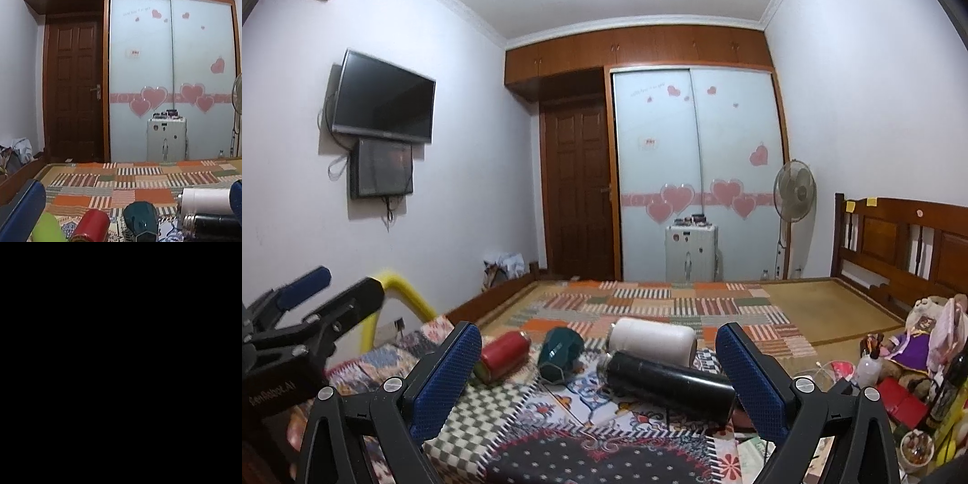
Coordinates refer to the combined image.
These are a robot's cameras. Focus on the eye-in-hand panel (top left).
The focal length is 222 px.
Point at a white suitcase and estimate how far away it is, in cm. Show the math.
Position in the image: (167, 139)
Edges: (147, 140), (185, 140)
Apparent size = 185 − 147 = 38 px
Actual size ≈ 36.1 cm
Distance = focal length × actual size / apparent size = 222 × 36.1 / 38 = 210.9 cm
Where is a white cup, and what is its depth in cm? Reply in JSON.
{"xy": [205, 201], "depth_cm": 43.3}
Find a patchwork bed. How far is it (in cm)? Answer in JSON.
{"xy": [137, 180], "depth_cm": 123.7}
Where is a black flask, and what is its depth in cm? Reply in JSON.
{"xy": [214, 227], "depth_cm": 36.1}
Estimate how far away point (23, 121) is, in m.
2.402
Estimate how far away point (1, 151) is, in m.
1.803
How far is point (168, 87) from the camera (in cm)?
236.6
